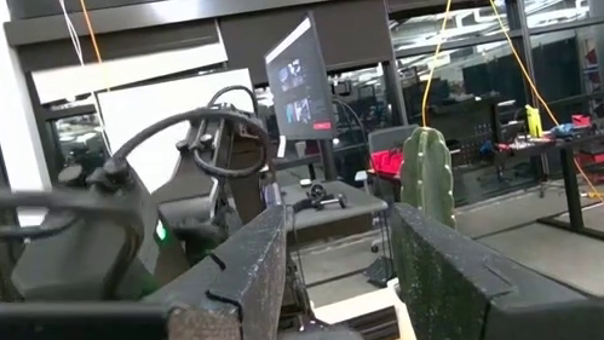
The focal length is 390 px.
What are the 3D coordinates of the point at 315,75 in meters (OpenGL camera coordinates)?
(0.036, 0.252, -1.042)

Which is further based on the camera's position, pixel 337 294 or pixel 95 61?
pixel 95 61

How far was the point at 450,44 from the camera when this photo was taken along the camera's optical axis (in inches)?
153.88

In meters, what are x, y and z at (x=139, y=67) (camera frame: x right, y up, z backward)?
(-1.443, 0.916, -3.468)

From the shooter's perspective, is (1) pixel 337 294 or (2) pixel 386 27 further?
(2) pixel 386 27

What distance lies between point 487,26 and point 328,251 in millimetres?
2790

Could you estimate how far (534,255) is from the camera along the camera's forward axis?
2.878m

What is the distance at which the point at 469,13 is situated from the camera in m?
3.902

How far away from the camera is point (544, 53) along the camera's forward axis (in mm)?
4364

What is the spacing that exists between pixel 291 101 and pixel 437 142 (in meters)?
0.880

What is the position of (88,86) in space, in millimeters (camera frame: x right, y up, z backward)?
(-1883, 738, -3449)

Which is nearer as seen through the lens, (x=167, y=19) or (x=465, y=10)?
(x=167, y=19)

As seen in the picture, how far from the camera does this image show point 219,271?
6.8cm

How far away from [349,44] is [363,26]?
21.6cm

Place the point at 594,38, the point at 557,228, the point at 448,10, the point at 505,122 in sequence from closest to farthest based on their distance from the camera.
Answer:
the point at 505,122 < the point at 557,228 < the point at 448,10 < the point at 594,38

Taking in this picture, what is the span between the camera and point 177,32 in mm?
3467

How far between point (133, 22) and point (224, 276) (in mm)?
3843

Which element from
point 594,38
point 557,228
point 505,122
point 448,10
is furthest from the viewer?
point 594,38

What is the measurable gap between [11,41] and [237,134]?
381.3 cm

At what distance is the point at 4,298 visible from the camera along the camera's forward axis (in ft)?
1.820

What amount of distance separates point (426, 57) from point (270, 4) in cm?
160.6

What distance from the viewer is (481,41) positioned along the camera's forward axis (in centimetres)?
395.2

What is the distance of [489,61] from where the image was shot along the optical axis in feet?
13.161
